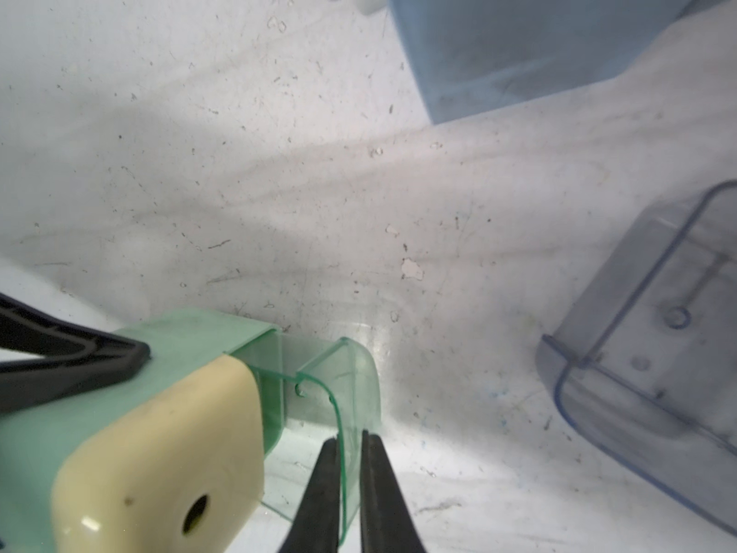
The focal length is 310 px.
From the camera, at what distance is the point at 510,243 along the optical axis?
0.108 meters

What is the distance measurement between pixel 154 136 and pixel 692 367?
0.735ft

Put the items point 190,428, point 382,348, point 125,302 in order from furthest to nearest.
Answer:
point 125,302 > point 382,348 > point 190,428

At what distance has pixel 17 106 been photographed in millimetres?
172

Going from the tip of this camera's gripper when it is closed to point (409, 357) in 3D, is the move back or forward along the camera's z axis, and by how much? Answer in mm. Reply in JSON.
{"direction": "forward", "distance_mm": 28}

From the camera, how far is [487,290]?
0.111 m

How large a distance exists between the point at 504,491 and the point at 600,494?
0.099 feet

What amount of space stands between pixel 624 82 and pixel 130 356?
162 mm

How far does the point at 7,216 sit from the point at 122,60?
5.42 inches

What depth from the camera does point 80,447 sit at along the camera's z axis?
0.208 feet

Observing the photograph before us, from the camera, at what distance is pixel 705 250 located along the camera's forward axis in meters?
0.093

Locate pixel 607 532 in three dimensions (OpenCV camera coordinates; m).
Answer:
(0.081, 0.081, 0.110)

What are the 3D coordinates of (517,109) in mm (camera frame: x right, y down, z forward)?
(48, -50, 102)

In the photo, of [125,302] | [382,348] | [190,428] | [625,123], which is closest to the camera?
[190,428]

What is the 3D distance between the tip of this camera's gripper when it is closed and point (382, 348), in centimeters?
4.0

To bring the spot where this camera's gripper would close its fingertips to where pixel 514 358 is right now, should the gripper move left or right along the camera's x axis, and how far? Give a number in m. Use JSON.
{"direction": "right", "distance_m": 0.056}

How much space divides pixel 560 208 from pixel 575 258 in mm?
15

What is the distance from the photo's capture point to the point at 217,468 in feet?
0.265

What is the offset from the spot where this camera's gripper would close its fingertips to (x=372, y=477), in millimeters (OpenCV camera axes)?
(6, -5, -20)

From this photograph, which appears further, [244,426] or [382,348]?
[382,348]

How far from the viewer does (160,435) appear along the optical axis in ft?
0.227

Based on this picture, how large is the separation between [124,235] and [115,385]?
10.9 centimetres

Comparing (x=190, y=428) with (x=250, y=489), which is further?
(x=250, y=489)

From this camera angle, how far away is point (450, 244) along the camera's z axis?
4.45 inches

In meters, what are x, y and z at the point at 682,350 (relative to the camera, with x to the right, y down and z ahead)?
(0.093, 0.021, 0.097)

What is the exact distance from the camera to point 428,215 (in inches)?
4.48

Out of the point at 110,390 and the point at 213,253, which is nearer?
the point at 110,390
